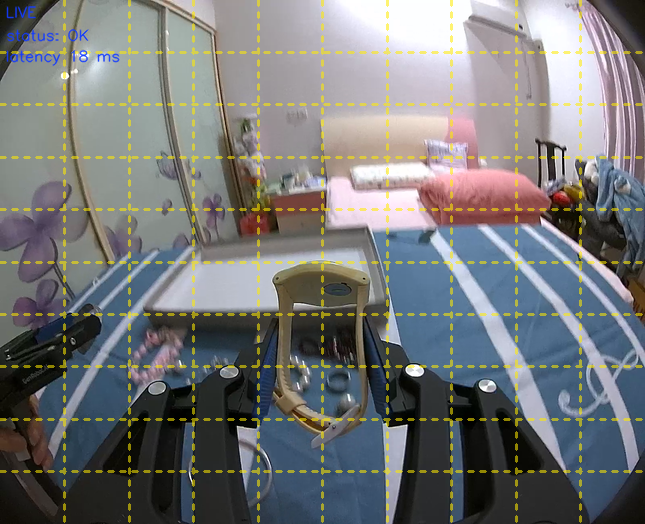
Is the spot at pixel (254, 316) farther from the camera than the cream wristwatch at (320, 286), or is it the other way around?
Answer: spot at pixel (254, 316)
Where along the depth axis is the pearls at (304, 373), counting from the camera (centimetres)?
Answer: 22
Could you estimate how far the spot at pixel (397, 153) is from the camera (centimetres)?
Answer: 200
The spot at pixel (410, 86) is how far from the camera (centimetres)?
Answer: 174
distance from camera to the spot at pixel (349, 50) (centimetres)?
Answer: 161
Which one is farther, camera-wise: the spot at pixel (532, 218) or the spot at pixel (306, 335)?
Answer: spot at pixel (532, 218)
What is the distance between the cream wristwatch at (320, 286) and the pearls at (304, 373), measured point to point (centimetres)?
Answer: 13
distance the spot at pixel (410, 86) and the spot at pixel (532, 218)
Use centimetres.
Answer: 159
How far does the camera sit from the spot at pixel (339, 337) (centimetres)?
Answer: 26
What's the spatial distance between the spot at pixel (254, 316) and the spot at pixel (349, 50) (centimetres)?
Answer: 238
